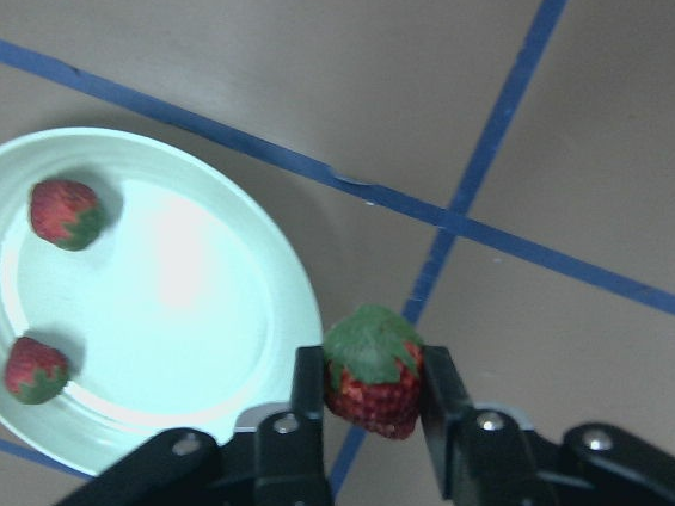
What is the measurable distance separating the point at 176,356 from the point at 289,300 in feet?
0.251

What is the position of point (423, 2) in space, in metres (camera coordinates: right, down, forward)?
(0.036, -0.105, 0.233)

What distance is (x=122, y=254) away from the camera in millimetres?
281

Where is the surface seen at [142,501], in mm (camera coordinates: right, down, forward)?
(-31, 40, 90)

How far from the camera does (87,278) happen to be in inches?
11.35

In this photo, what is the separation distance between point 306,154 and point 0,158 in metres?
0.137

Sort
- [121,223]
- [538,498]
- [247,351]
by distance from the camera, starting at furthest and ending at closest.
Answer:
[247,351] → [121,223] → [538,498]

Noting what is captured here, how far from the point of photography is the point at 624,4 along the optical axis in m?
0.228

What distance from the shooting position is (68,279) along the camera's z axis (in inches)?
11.39

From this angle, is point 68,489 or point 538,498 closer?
point 538,498

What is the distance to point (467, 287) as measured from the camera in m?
0.281

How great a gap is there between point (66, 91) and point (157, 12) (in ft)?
0.191

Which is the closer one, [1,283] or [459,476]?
[459,476]

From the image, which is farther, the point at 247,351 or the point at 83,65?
the point at 247,351

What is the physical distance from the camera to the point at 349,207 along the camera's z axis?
0.269m

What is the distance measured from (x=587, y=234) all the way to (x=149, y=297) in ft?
0.722

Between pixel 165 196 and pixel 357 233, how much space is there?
0.307 feet

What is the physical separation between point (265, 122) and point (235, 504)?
0.614ft

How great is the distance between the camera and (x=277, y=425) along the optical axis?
0.109m

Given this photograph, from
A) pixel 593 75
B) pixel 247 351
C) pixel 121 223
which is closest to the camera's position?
pixel 593 75

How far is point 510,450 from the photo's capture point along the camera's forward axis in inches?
4.02

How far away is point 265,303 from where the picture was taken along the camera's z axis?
0.281m

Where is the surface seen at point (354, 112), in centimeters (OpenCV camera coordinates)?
(0.8, -6.4, 25.2)
